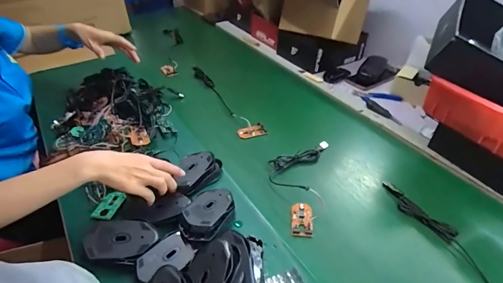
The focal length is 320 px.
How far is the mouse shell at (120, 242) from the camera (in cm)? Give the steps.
Edge pixels: (84, 237), (154, 244)
Real span ≈ 11.1 cm
Span in the image = √((154 - 84)² + (244 - 237)²) = 70 px
Distance = focal length · real span / span in the image = 320 · 11.1 / 70 = 50.7 cm
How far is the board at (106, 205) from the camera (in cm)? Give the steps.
Edge pixels: (120, 192), (98, 219)
Real span ≈ 6.4 cm
Span in the image = √((120 - 98)² + (219 - 192)²) = 35 px
Distance = focal length · real span / span in the image = 320 · 6.4 / 35 = 58.5 cm
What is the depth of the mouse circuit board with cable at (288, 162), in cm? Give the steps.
Edge pixels: (319, 142), (309, 237)
Real span ≈ 19.2 cm
Span in the image = √((319 - 309)² + (237 - 142)²) = 96 px
Distance = focal length · real span / span in the image = 320 · 19.2 / 96 = 64.0 cm
